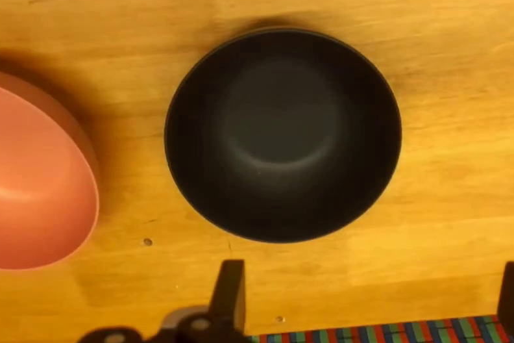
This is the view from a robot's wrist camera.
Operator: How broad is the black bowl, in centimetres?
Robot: 17.1 cm
